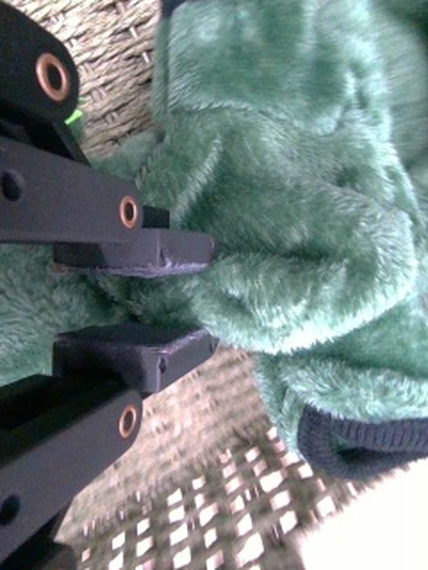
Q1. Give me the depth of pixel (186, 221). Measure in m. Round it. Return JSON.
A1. {"value_m": 0.11}

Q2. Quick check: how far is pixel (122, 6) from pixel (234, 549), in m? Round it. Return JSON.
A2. {"value_m": 0.21}

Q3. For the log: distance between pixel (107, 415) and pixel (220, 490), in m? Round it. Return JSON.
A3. {"value_m": 0.12}

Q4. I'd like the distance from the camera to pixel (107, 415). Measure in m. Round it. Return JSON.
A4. {"value_m": 0.07}

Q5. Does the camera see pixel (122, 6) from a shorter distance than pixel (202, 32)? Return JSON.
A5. {"value": false}

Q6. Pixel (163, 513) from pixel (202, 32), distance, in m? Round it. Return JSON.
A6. {"value_m": 0.19}

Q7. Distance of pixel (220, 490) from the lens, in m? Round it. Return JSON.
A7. {"value_m": 0.17}

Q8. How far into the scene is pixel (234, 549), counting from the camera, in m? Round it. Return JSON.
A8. {"value_m": 0.14}

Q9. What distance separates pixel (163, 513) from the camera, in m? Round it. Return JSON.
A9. {"value_m": 0.17}

